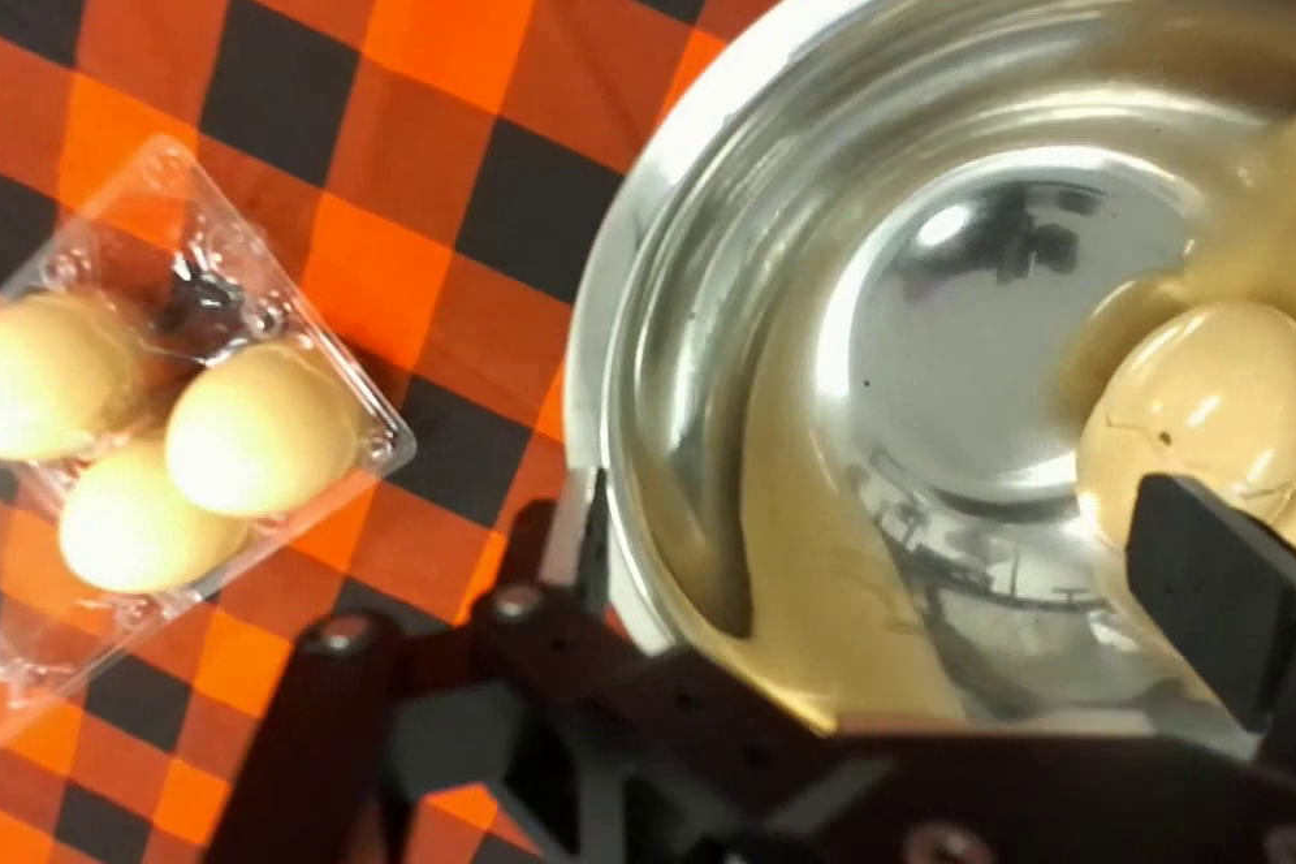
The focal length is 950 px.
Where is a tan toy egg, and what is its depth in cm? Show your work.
Pixel: (271, 417)
Edges: (215, 367), (307, 500)
Size in the image = √((307 - 215)² + (500 - 367)²) = 162 px
True size ≈ 4.3 cm
Distance = focal length · true size / size in the image = 950 · 4.3 / 162 = 25.2 cm
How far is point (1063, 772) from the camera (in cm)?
9.2
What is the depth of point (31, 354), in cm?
25.8
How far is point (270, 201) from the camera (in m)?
0.29
